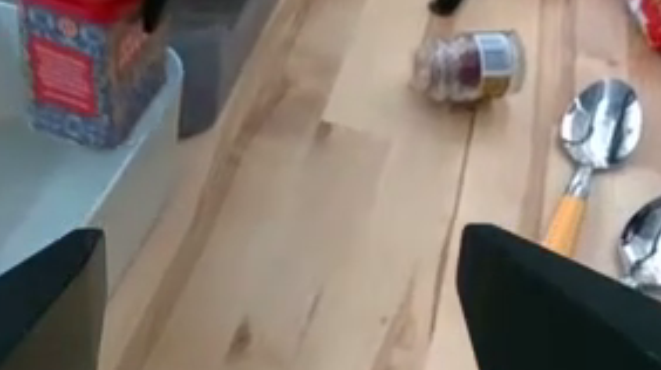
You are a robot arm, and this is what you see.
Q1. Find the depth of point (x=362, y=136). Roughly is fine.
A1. The camera is 0.46 metres from point (x=362, y=136).

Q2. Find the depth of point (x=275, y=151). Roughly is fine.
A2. The camera is 0.44 metres from point (x=275, y=151).

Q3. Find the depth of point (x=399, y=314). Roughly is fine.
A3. The camera is 0.38 metres from point (x=399, y=314).

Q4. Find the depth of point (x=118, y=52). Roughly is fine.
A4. The camera is 0.29 metres from point (x=118, y=52).

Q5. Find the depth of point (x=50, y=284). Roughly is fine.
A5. The camera is 0.08 metres from point (x=50, y=284).

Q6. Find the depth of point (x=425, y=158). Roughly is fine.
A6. The camera is 0.45 metres from point (x=425, y=158).

